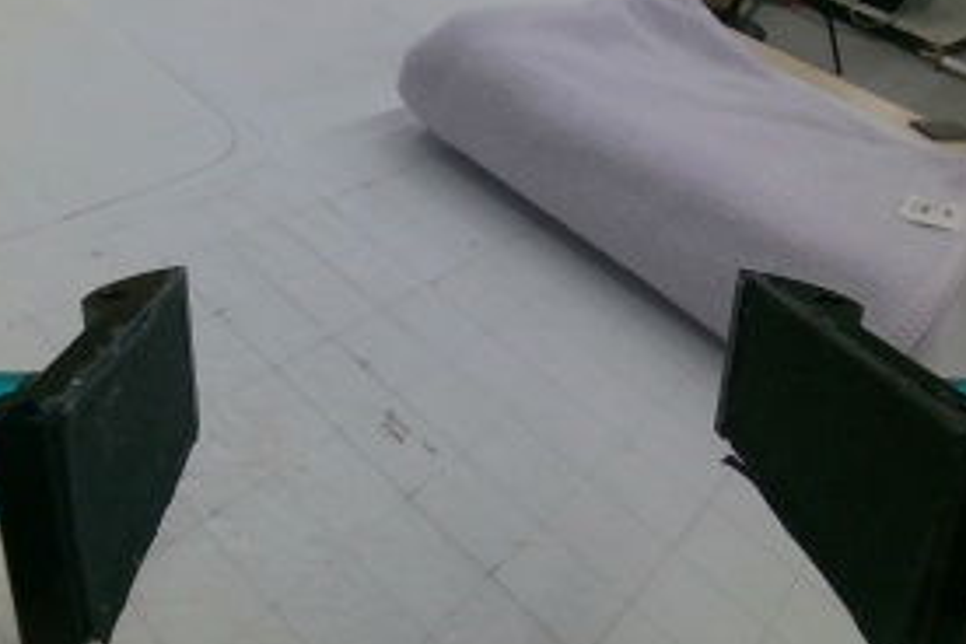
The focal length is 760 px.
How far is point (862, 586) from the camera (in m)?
0.073
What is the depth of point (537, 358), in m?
0.214
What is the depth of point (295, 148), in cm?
27.2
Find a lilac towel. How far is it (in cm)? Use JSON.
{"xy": [715, 173], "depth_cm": 23.2}
